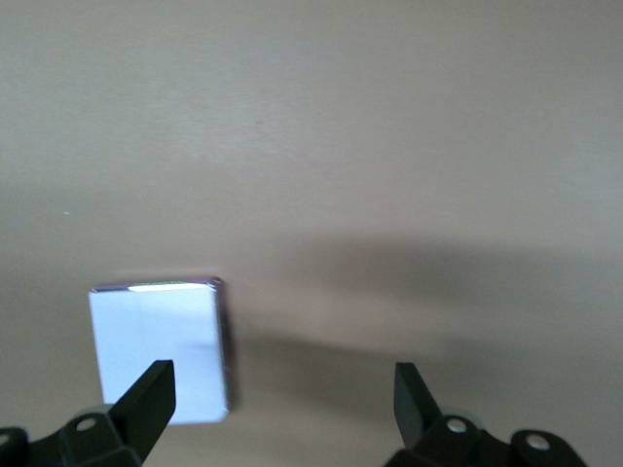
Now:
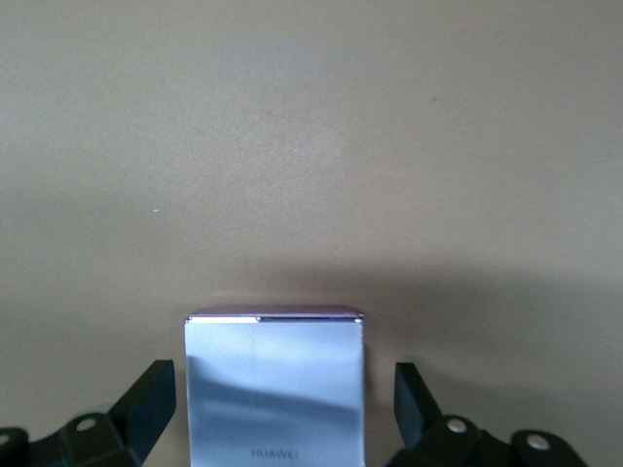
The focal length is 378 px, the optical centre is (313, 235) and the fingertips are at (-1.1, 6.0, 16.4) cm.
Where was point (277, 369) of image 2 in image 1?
[158, 331]
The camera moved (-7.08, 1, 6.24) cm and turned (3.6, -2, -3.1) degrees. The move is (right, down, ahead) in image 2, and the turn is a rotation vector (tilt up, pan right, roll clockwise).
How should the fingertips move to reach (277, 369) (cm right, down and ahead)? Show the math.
Match in image 1: (158, 331)
Lens distortion: small
With the camera's turn undone = (158, 331) rotated by (-3.6, 2, 3.1) degrees = (165, 347)
Disparity in x = 165 - 277 = -112 px
Pixels from centre = 165 - 313 = -148 px
Depth = (focal length * move right - pixels from centre * move ahead) / disparity = (378 * (-7.08) - (-148) * 6.24) / (-112) = (-2676.24 - (-923.52)) / (-112) = -1752.72 / (-112) = 15.6 cm
Right of the camera = (x - centre x) * depth / focal length = (277 - 313) * 15.6 / 378 = -1.5 cm
Down from the camera = (y - centre y) * depth / focal length = (369 - 235) * 15.6 / 378 = 5.5 cm
From the fingertips = (right, down, depth) - fingertips = (-1.5, 5.5, 15.6) - (-1.1, 6.0, 16.4) = (-0.4, -0.5, -0.8) cm
Between the fingers? yes
